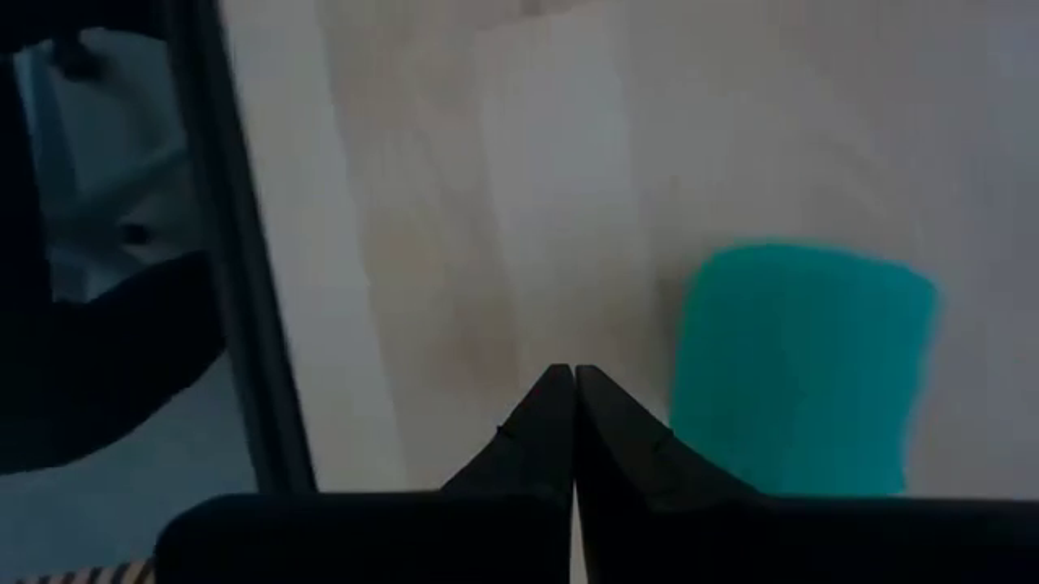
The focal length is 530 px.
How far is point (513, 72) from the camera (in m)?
0.152
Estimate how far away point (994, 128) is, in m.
0.136
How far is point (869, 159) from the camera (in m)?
0.141
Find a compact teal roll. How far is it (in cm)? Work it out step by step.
Pixel: (806, 318)
Edge pixels: (679, 347), (916, 391)
Apparent span = sqrt((916 - 679)**2 + (391 - 347)**2) = 241 px
True span ~ 6.6 cm
Depth = focal length * true span / apparent span = 530 * 6.6 / 241 = 14.5 cm
